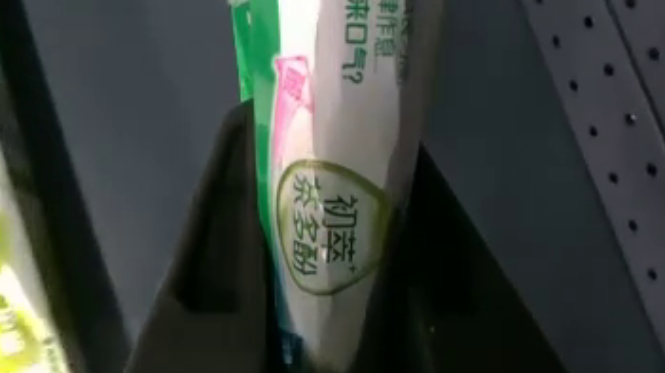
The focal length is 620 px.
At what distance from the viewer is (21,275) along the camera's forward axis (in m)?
0.198

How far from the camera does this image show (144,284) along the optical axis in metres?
0.259

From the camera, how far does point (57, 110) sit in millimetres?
262

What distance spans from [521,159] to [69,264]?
211 mm

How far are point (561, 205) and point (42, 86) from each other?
0.809 feet

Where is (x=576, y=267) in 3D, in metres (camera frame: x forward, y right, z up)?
(0.308, 0.113, -0.038)

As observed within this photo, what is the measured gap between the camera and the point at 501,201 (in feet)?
0.978

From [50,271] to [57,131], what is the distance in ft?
0.223

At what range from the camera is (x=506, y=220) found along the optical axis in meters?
0.298

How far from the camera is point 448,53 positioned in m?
0.300

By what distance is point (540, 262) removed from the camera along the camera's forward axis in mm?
302

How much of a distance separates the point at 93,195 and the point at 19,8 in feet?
0.312

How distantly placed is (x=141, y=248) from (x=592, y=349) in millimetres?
213

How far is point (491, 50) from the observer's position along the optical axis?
0.998ft

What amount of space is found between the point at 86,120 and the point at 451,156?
0.547ft

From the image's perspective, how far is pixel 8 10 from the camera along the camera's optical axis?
26.5cm

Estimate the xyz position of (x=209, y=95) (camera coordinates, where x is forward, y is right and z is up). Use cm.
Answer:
(27.6, -5.7, 4.1)

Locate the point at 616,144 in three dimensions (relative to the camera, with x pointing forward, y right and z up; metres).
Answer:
(0.288, 0.124, 0.019)
